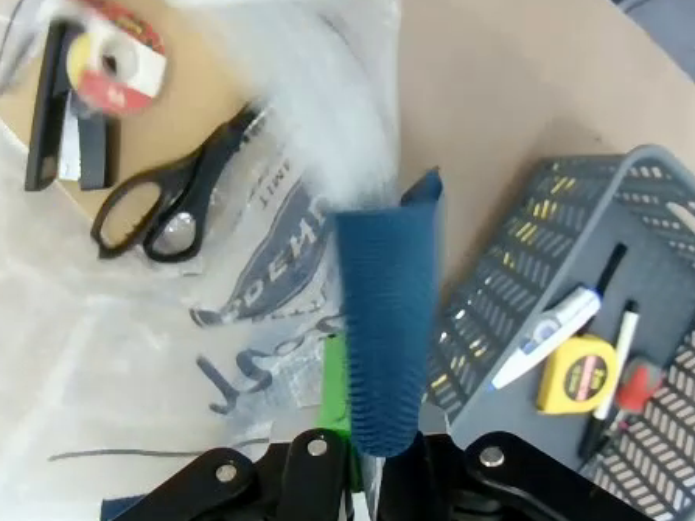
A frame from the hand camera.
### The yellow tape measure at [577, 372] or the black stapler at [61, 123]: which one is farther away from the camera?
The yellow tape measure

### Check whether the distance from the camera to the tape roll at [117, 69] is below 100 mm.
No

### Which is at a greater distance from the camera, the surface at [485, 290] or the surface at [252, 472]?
The surface at [485, 290]

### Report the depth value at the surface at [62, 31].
Approx. 301 mm

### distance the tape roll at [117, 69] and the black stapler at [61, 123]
Approx. 57 mm

